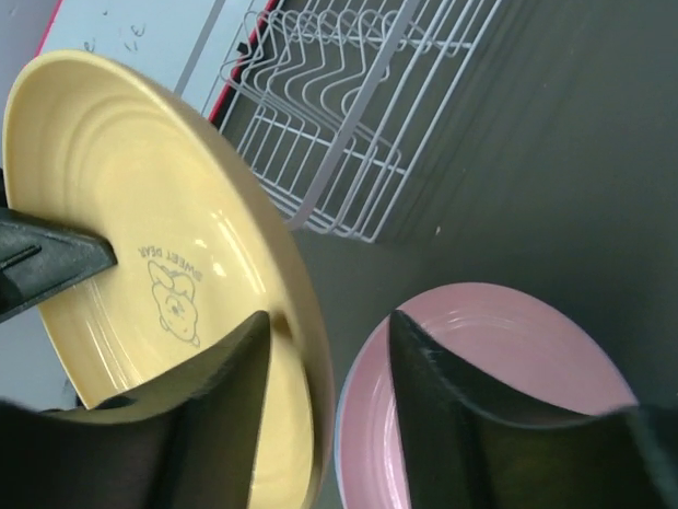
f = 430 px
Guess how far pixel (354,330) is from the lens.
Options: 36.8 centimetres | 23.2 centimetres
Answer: 36.8 centimetres
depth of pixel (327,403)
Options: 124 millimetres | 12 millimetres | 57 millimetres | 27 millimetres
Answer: 124 millimetres
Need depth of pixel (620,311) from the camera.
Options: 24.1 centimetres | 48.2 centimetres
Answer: 24.1 centimetres
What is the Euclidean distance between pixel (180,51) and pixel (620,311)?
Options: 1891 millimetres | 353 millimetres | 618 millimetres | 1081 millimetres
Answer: 618 millimetres
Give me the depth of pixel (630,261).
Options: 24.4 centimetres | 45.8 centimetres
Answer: 24.4 centimetres
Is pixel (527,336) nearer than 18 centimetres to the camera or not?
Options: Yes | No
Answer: No
